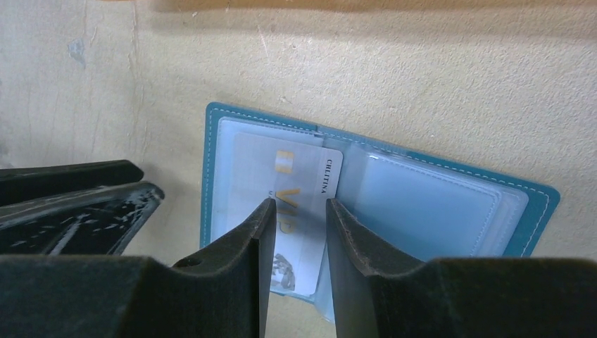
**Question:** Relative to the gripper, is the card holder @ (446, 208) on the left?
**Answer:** no

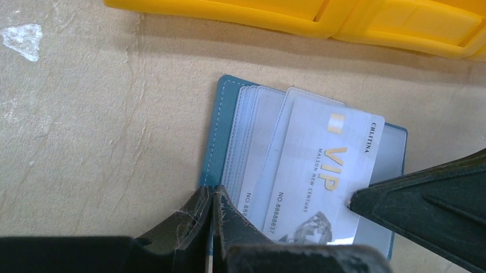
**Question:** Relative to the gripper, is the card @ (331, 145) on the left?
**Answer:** no

